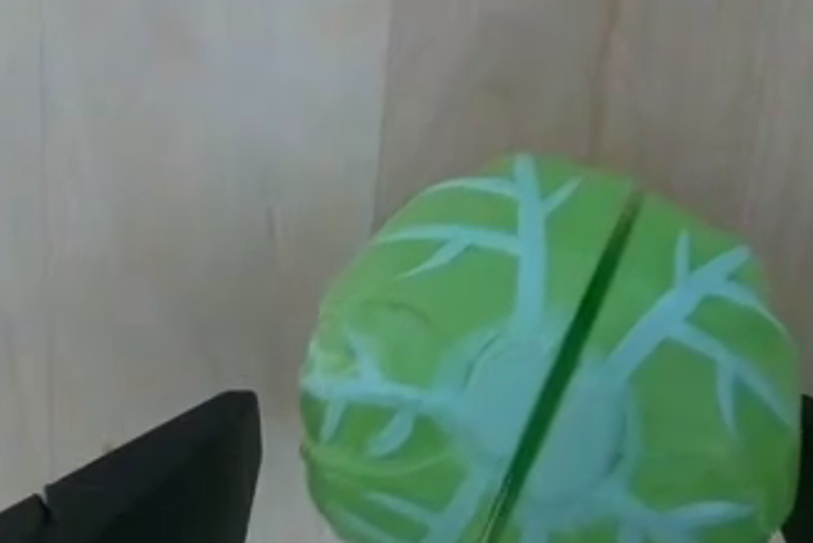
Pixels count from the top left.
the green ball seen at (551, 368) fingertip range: 1.8 inches.
